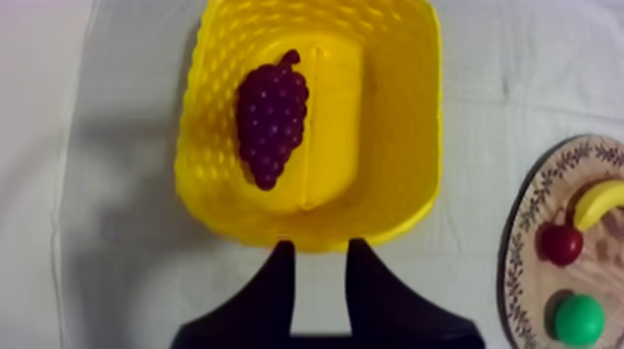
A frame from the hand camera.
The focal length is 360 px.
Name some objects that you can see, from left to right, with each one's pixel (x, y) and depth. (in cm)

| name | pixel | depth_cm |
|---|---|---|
| purple toy grapes | [271, 107] | 31.3 |
| yellow plastic basket | [367, 165] | 35.3 |
| round patterned plate | [530, 287] | 34.7 |
| red toy cherry | [562, 245] | 31.7 |
| green toy fruit | [580, 319] | 29.7 |
| yellow toy banana | [604, 196] | 32.7 |

